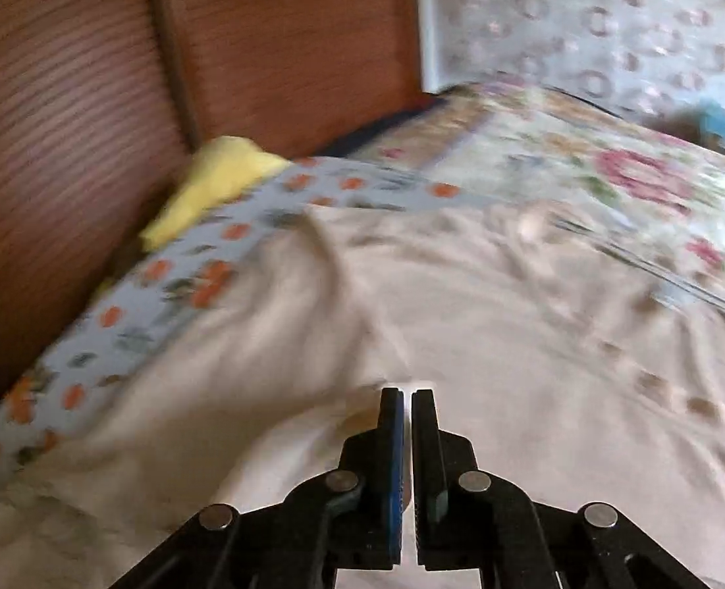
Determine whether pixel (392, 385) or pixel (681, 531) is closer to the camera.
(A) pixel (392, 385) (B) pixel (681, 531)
B
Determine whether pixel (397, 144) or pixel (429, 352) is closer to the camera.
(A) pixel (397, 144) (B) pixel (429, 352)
B
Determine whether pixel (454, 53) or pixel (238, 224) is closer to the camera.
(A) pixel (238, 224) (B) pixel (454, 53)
A
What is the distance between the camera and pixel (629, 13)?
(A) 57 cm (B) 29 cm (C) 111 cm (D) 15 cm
C
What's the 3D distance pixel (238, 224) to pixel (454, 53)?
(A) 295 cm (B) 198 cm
B
